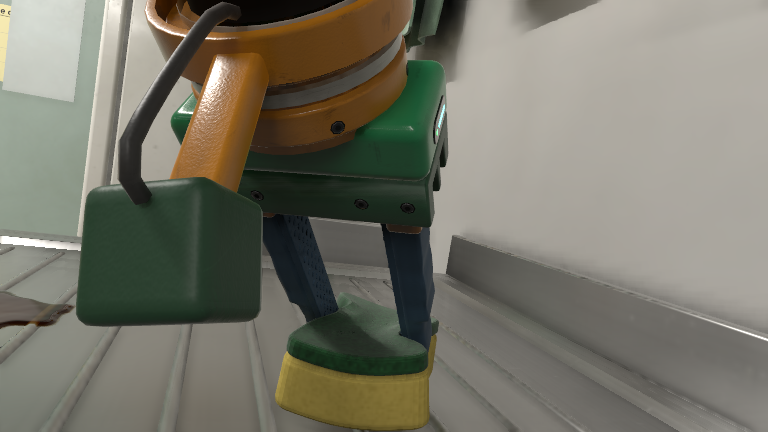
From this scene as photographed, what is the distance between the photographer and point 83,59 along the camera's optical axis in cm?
205.4

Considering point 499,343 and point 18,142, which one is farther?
point 18,142

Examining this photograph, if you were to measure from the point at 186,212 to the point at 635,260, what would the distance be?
436 millimetres

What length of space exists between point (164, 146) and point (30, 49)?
3.771ft

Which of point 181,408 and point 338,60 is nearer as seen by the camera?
point 338,60

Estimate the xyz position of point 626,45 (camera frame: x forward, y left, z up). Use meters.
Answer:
(0.476, -0.233, 0.163)

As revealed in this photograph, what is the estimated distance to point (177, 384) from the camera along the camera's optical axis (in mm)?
260

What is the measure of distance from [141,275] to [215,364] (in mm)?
244

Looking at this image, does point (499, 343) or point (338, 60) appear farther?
point (499, 343)

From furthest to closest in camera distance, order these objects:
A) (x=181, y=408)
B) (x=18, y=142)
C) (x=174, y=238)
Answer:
(x=18, y=142) > (x=181, y=408) > (x=174, y=238)

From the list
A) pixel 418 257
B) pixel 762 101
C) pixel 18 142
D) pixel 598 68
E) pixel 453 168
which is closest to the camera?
pixel 418 257

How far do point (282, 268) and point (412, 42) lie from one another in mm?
777

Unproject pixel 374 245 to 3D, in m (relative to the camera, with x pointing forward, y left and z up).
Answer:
(0.824, 0.016, -0.049)

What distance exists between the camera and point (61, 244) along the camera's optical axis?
54.0 centimetres

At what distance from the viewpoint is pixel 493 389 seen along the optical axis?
1.086ft

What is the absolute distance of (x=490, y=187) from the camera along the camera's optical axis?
26.70 inches

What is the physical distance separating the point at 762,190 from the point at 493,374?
0.224 meters

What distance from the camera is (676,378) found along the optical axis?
364 mm

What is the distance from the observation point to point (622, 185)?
18.04 inches

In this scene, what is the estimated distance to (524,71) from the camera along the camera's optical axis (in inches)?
25.05

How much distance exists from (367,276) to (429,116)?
523mm

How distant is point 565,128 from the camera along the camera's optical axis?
54.5 centimetres

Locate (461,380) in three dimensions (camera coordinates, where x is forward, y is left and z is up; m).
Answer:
(0.333, -0.052, -0.110)
